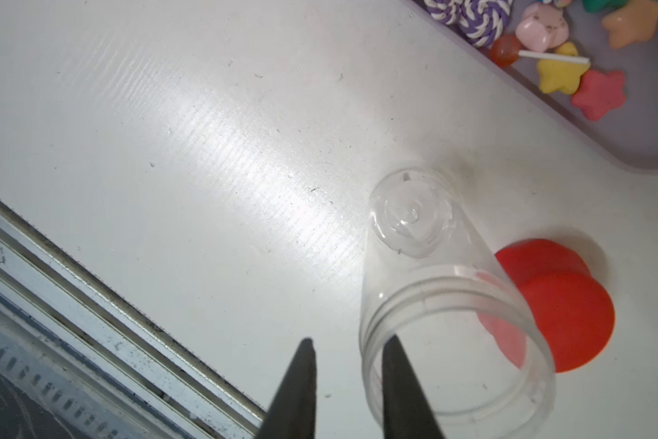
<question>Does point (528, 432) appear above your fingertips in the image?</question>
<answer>no</answer>
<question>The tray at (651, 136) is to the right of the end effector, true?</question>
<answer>yes</answer>
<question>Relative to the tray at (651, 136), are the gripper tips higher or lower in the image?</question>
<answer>lower</answer>
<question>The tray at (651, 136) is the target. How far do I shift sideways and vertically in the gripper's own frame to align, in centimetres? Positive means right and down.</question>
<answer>17.1, -3.1</answer>
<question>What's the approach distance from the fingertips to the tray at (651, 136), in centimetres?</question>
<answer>10.2</answer>
